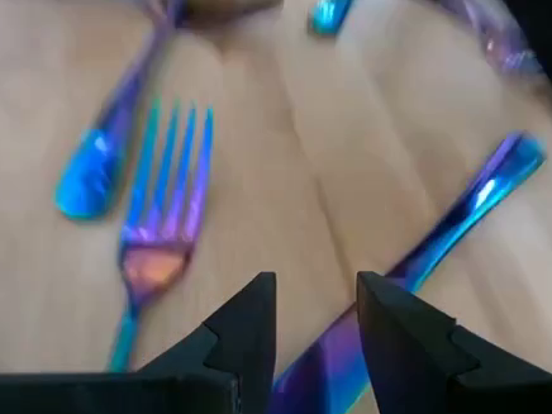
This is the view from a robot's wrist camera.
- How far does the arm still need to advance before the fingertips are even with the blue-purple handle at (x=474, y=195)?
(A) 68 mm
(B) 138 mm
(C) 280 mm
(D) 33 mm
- A
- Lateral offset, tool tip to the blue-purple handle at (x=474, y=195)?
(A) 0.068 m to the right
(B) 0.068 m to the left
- A
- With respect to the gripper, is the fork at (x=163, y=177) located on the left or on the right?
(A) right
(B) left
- B
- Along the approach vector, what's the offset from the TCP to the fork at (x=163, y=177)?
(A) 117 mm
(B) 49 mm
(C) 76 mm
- B
